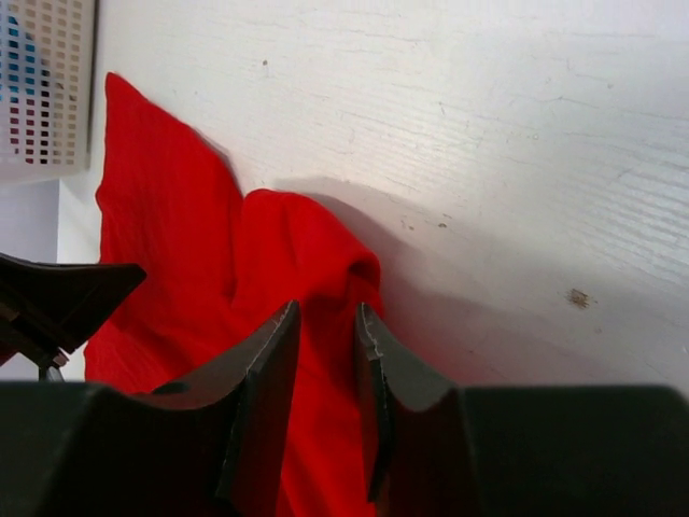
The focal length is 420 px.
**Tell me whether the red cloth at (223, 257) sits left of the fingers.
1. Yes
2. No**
1

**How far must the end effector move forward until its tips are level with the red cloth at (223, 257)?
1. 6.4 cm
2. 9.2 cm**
2

